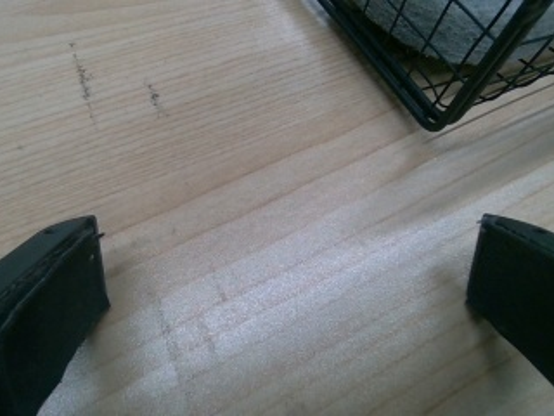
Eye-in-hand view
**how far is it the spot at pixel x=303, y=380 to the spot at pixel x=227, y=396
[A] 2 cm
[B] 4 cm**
[A]

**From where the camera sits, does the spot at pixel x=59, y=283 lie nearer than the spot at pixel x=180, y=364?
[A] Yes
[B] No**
[A]

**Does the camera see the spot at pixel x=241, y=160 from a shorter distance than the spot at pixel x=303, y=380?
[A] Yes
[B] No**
[B]

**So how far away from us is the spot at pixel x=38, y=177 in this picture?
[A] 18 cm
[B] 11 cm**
[B]

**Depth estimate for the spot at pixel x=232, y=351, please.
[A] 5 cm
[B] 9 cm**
[B]

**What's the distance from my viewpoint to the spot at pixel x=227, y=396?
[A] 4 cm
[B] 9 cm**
[B]

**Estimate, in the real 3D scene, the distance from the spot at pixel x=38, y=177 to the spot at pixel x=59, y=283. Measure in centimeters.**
6 cm

